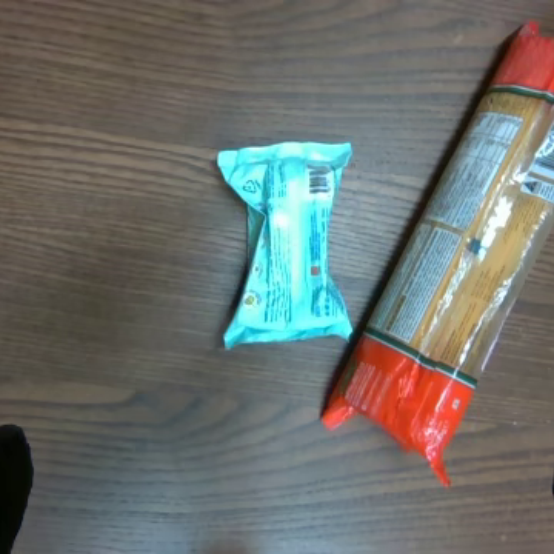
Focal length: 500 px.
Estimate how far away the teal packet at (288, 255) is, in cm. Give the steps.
Real size: about 12.3 cm
Endpoints: (284, 144), (291, 339)
Size in the image = sqrt((291 - 284)^2 + (339 - 144)^2) = 195 px
Distance = focal length * real size / size in the image = 500 * 12.3 / 195 = 31.5 cm
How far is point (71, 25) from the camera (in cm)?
31.8
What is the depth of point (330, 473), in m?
0.34
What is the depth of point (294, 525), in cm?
34.1
